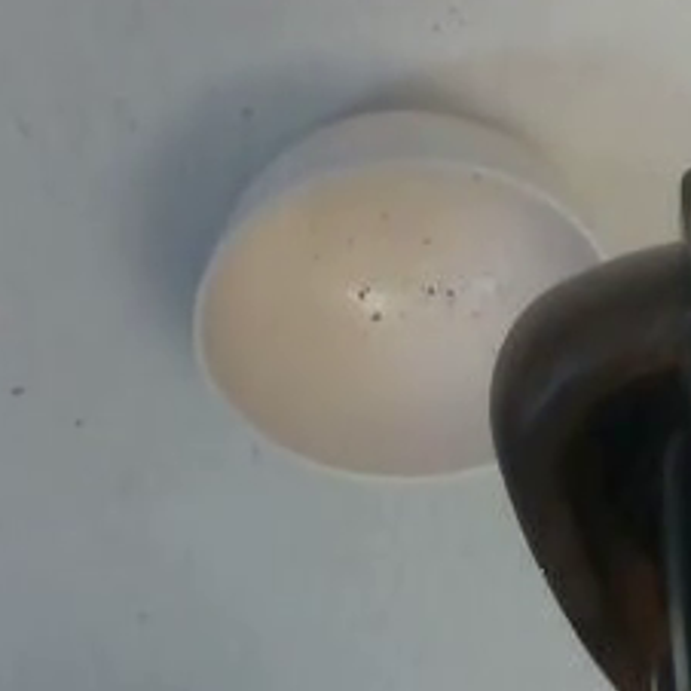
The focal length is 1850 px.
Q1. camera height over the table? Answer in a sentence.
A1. It's 44.3 cm up.

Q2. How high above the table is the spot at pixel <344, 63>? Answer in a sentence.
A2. Its height is 0.0 cm.

